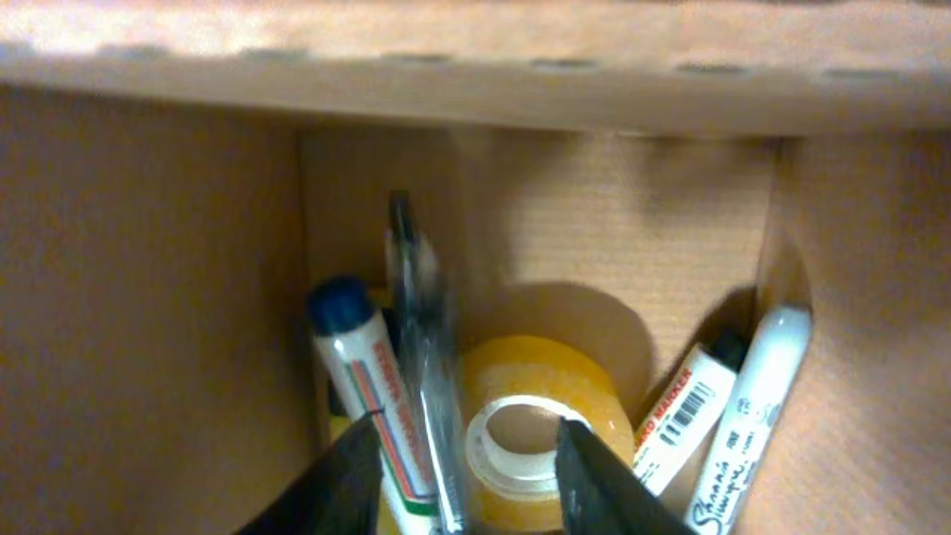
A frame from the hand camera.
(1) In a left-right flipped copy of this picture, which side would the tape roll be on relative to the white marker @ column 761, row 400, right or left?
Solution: right
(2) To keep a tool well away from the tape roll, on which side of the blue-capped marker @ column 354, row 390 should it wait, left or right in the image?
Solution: left
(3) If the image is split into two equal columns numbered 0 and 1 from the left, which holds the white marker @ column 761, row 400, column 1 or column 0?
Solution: column 1
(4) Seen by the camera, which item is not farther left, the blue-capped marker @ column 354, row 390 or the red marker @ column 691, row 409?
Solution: the red marker
